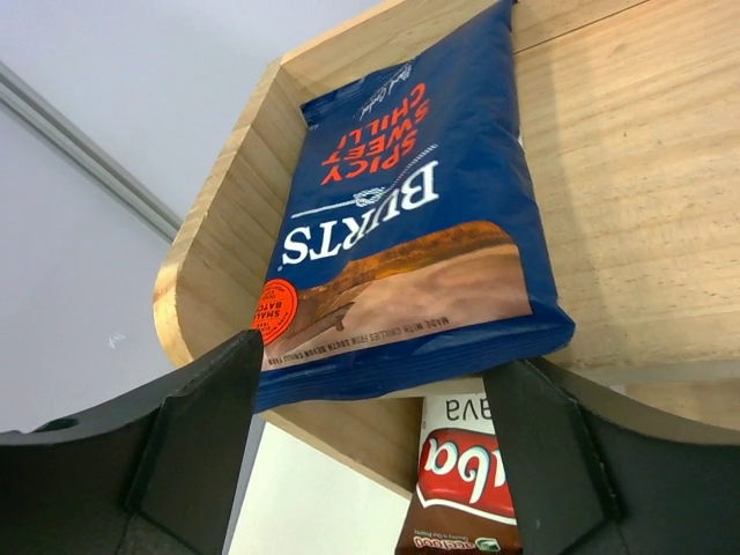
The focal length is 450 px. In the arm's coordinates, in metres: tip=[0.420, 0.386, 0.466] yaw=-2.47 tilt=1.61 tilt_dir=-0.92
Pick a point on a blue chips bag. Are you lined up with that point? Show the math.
Blue chips bag: at (409, 274)
Spot straight below the gripper: (369, 341)
Error right in the picture ≈ 0.023 m
Error up in the picture ≈ 0.005 m
Picture right, in the arm's axes = (cos(yaw), sin(yaw)) = (cos(-2.47), sin(-2.47)) = (-0.783, -0.622)
Picture up, in the arm's axes = (-sin(yaw), cos(yaw)) = (0.622, -0.783)
Move = error right × picture right + error up × picture up = 0.023 × (-0.783, -0.622) + 0.005 × (0.622, -0.783) = (-0.015, -0.018) m
Goal = tip + move = (0.420, 0.386) + (-0.015, -0.018) = (0.405, 0.368) m
Distance to move = √((-0.015)² + (-0.018)²) = 0.023 m
Lined up (within 0.02 m)? 0.023 ≥ 0.02, so no
